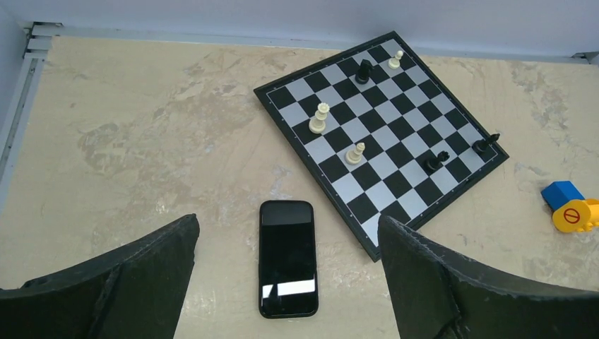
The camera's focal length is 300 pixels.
| lateral correction for the chessboard near (398, 113) | right |
| L/R of the phone near (287, 280) w.r.t. gripper | left |
| TCP to the chessboard near (398, 113) along tool axis | 33cm |
